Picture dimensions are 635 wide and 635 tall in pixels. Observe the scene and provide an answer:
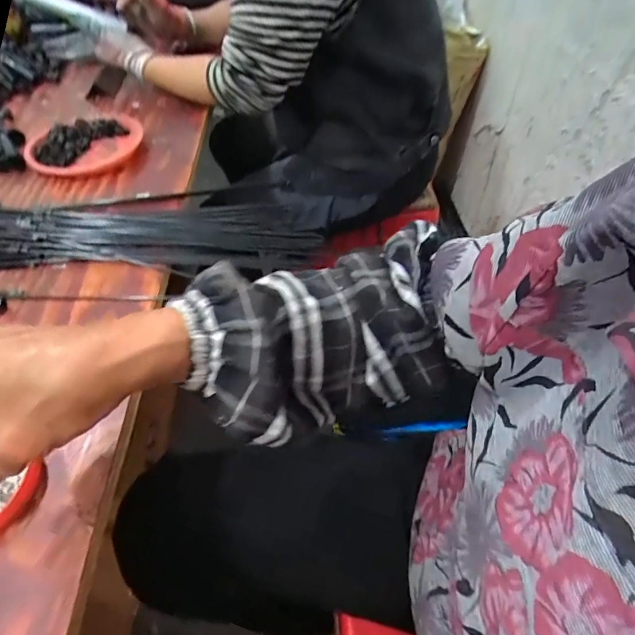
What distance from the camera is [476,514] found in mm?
259

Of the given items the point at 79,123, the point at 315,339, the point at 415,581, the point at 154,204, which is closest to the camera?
the point at 315,339

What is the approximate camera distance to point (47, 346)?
0.699ft

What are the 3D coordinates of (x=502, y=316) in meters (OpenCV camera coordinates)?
(0.096, 0.000, 0.220)

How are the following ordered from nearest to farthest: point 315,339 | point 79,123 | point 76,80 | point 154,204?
point 315,339 → point 154,204 → point 79,123 → point 76,80

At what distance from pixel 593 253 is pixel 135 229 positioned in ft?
1.474

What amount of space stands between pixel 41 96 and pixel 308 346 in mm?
852

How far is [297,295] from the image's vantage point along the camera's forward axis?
0.874 ft

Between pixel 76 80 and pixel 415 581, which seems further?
pixel 76 80

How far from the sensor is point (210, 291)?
24.7cm

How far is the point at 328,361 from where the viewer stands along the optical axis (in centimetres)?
28.3

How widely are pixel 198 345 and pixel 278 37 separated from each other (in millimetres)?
578

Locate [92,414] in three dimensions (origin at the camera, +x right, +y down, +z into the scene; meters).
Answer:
(-0.115, 0.050, 0.217)

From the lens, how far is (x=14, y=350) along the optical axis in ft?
0.689

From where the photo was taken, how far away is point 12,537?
0.921 feet

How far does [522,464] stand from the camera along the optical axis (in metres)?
0.229

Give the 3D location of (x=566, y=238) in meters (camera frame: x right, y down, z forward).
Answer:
(0.108, -0.034, 0.184)

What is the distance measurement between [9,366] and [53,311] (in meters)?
0.240

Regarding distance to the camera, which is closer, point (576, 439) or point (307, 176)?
point (576, 439)

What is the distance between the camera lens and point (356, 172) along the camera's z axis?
84.9cm

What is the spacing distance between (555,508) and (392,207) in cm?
82.1

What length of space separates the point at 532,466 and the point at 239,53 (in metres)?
0.683

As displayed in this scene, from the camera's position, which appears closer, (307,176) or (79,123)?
(79,123)
